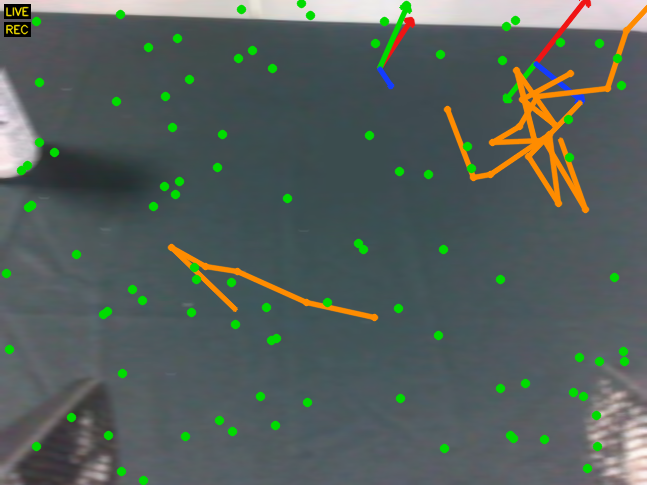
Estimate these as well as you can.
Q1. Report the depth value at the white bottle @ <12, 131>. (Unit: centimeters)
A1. Its depth is about 47.3 centimeters.

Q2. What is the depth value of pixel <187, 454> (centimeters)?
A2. The camera is 36.4 centimeters from pixel <187, 454>.

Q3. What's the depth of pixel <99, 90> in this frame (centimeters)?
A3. It's about 57.1 centimeters away.

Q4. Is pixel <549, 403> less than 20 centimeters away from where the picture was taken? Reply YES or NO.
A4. NO

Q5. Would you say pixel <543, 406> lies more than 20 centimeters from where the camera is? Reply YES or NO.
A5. YES

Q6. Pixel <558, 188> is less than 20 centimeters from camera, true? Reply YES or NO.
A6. NO

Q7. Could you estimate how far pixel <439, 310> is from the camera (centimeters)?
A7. That's 43.0 centimeters.

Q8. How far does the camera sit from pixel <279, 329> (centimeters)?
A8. The camera is 41.7 centimeters from pixel <279, 329>.

